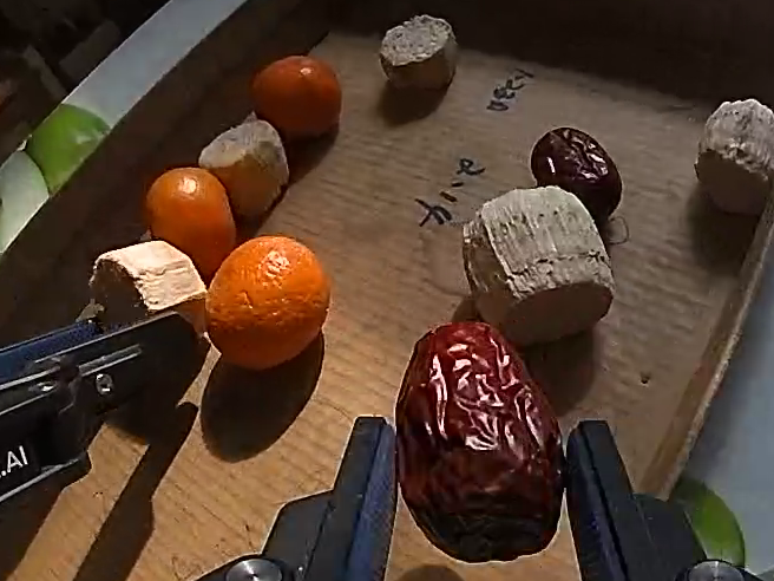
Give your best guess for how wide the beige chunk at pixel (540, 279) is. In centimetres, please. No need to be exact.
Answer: Approximately 3 cm.
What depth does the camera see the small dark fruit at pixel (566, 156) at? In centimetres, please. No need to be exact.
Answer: Approximately 19 cm.
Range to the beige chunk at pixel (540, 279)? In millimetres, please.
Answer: Approximately 160 mm.
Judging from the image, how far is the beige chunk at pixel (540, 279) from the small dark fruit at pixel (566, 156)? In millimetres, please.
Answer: Approximately 46 mm.
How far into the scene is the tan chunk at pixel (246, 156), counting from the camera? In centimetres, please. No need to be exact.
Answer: Approximately 22 cm.
